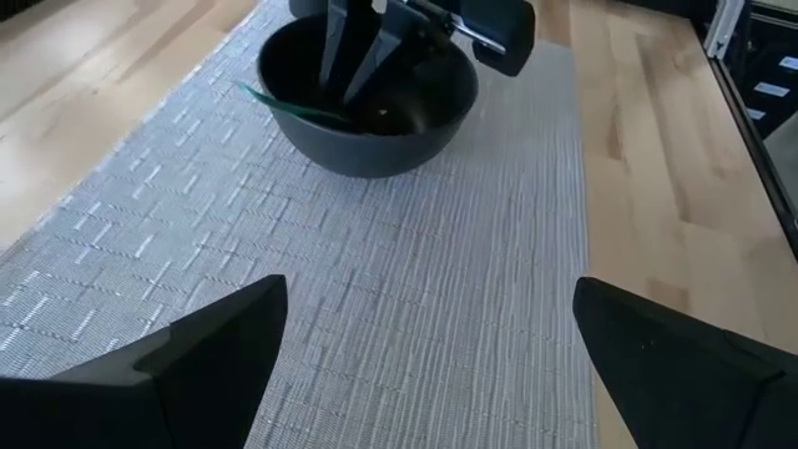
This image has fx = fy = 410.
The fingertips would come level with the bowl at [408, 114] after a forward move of ten inches.
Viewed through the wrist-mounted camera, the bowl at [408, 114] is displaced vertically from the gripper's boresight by one inch up.
